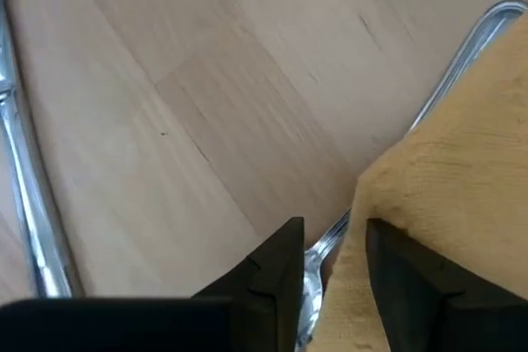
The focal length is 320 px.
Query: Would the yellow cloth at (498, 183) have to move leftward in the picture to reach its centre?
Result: Yes
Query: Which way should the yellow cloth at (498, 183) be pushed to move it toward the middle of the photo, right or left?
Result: Left
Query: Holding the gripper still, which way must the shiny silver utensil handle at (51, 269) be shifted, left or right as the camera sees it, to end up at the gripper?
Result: Right
